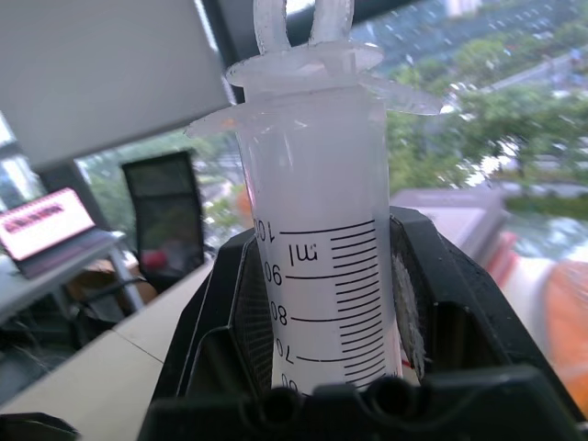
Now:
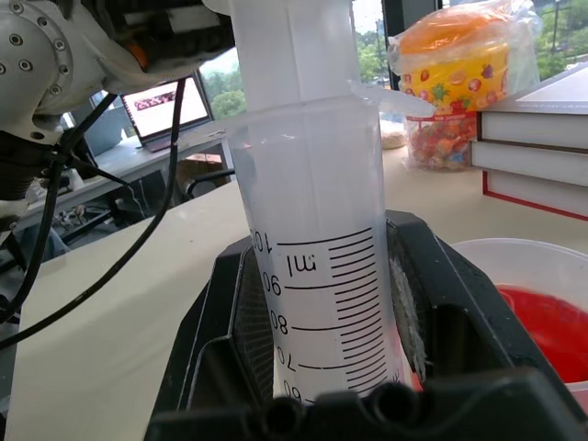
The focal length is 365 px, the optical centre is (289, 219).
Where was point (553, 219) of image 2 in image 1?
hidden
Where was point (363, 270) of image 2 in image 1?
moved
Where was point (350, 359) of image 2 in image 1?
moved
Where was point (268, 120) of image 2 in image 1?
moved
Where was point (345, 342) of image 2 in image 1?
moved
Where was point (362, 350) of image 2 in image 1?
moved
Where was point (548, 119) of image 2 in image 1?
hidden
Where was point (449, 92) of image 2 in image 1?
hidden
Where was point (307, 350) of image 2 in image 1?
moved
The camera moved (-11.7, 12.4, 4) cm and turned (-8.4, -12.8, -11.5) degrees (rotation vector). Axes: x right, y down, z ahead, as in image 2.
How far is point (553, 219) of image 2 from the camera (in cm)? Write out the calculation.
Match in image 1: hidden, so can't triangulate
Depth by eye ≈ 35.3 cm
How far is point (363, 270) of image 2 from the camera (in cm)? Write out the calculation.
Match in image 1: it moved, so can't triangulate
Depth by eye ≈ 7.9 cm
